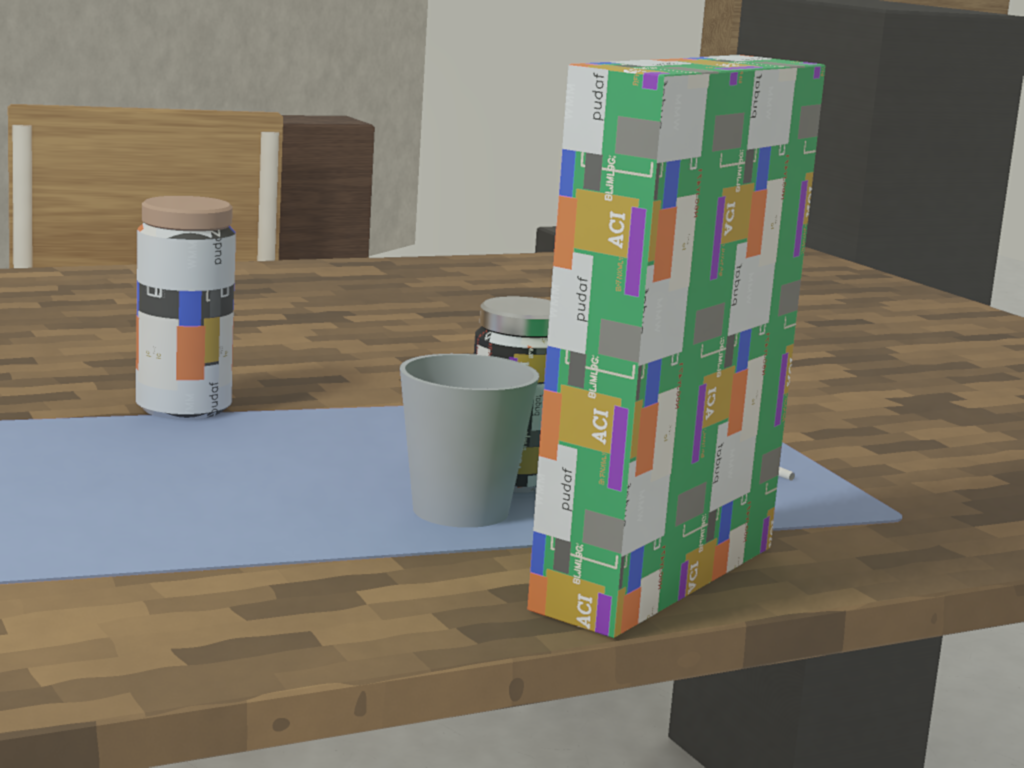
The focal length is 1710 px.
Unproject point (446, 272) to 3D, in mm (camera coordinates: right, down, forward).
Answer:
(-69, -117, 1798)

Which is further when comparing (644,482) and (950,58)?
(950,58)

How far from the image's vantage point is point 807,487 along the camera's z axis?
3.827ft

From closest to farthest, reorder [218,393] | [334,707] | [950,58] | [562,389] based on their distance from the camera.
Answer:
1. [334,707]
2. [562,389]
3. [218,393]
4. [950,58]

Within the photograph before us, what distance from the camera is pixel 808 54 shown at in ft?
7.119

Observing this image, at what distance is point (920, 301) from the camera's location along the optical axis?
1.821 meters

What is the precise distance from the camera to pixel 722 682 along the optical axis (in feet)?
7.978

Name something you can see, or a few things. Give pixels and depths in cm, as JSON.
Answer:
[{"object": "box", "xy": [669, 328], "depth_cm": 87.6}]

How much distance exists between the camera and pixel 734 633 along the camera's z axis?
93.0 cm

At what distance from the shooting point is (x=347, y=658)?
0.853 metres

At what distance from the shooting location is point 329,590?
3.073ft

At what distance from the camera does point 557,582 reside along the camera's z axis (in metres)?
0.909

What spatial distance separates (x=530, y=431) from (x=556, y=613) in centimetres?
20.7

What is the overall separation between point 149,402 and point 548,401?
42.7 cm

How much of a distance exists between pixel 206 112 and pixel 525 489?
5.647 ft

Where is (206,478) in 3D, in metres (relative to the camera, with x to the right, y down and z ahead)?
(-0.196, 0.061, 1.099)

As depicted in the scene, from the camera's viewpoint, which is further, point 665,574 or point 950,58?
point 950,58

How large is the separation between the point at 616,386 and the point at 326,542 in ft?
0.757
